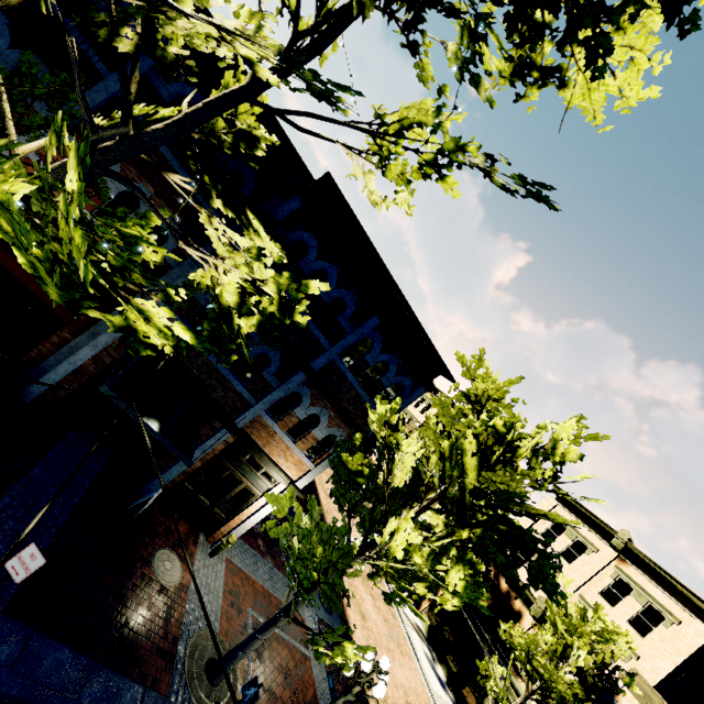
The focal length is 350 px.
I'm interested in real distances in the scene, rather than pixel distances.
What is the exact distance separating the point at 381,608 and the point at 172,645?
17.6 m

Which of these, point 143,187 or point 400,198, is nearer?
point 400,198

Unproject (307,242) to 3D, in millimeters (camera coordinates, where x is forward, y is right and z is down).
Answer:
(9742, -1233, -3029)

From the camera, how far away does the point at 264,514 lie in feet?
38.0

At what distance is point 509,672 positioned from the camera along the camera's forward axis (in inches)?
742

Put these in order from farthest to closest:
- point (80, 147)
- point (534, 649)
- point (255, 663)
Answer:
point (534, 649) > point (255, 663) > point (80, 147)

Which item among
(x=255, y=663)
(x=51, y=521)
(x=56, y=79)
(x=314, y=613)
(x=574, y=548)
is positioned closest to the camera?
(x=56, y=79)

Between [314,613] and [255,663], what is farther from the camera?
[314,613]

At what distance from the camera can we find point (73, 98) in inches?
244

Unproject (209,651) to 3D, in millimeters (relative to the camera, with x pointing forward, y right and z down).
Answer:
(8812, -3566, 7504)

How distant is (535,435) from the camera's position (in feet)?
21.2

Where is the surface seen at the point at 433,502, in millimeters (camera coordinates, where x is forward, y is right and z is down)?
(8461, 1970, 3609)

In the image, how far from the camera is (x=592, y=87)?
22.8 feet

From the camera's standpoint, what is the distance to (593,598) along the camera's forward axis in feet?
72.8

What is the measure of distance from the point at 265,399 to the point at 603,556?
85.9 feet

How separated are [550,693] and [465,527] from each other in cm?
1779

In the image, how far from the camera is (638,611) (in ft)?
67.9

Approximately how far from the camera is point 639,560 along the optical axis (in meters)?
22.2

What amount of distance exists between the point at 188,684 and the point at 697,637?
2541cm

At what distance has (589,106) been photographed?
729 centimetres

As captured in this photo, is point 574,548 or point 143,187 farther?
point 574,548

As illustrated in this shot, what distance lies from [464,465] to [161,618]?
26.1ft

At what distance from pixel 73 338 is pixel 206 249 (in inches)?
168
